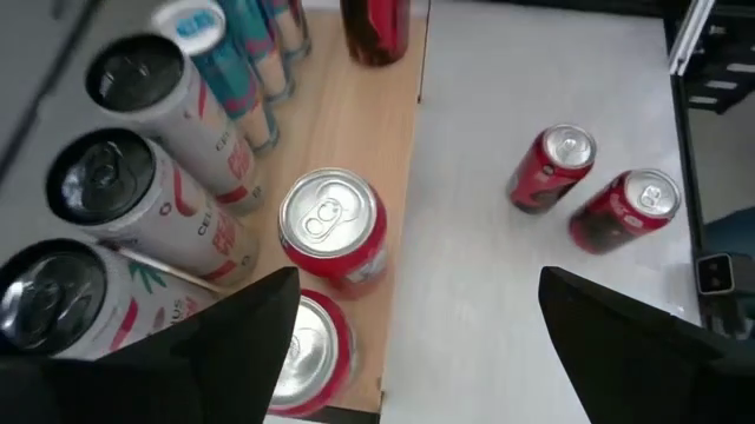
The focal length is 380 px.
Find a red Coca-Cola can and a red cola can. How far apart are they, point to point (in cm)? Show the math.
Red Coca-Cola can: pixel (632, 207), depth ~ 36.6 cm
Red cola can: pixel (383, 31), depth ~ 34.8 cm
Offset in the image plane ~ 29.0 cm
Depth offset = 36.6 - 34.8 = 1.8 cm
Total distance = sqrt(offset in the image plane**2 + depth offset**2) = sqrt(29.0**2 + 1.8**2) = 29.1 cm
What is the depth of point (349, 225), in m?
0.21
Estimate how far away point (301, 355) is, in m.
0.18
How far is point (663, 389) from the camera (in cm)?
6.4
